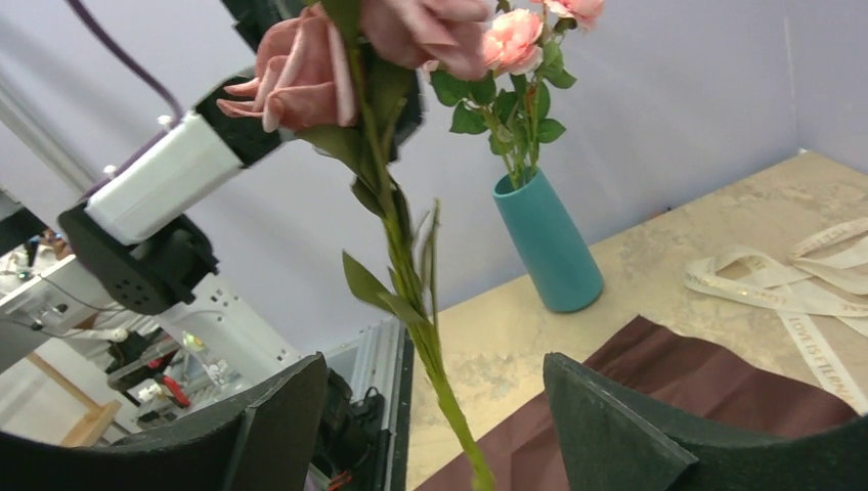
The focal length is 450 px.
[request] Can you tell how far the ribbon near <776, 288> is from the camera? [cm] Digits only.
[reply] 51.9
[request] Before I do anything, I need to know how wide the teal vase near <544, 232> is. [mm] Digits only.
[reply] 86
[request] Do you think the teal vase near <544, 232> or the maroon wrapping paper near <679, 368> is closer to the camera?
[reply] maroon wrapping paper
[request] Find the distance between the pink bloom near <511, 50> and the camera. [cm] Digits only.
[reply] 45.8
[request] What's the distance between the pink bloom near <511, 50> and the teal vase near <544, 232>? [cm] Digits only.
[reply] 23.9
